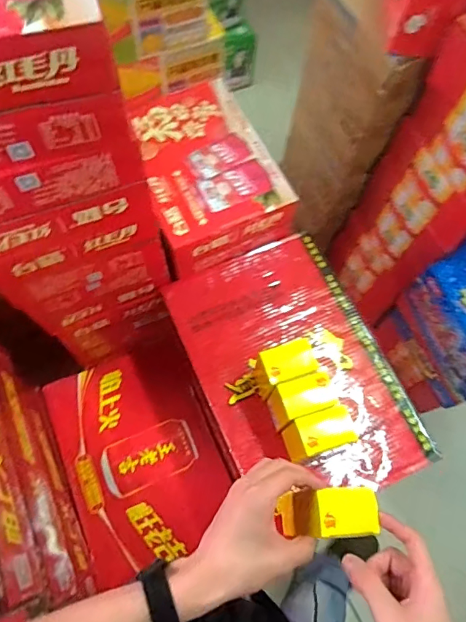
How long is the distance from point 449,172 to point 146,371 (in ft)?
2.302

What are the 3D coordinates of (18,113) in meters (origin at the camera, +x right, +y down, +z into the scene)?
(-0.169, -0.156, 0.363)

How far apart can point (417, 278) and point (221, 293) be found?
0.525 m

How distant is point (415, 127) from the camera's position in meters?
0.997

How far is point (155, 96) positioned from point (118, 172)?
35.4 centimetres

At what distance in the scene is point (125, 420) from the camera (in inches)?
34.82

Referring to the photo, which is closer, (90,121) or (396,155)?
(90,121)

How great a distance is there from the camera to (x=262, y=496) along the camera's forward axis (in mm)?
438

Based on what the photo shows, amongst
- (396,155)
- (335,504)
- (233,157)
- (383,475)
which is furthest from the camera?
(396,155)

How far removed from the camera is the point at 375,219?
118.4 centimetres

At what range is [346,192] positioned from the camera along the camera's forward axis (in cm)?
115.0

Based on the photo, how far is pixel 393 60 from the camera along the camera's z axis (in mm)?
815

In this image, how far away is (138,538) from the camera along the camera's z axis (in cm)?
80.7

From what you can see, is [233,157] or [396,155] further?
[396,155]

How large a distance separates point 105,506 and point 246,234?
54.6 centimetres

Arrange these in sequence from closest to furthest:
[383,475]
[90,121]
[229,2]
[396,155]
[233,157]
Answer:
[90,121], [383,475], [233,157], [396,155], [229,2]

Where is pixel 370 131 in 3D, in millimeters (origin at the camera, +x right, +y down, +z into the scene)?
(288, -376, 961)

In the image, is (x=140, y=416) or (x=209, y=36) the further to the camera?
(x=140, y=416)

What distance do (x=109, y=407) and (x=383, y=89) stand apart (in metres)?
0.797

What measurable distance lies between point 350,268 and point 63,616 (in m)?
1.178

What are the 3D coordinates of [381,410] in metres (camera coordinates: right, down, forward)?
(0.219, 0.146, 0.676)

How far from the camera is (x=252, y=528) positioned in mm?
428

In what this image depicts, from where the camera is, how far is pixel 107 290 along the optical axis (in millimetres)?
666
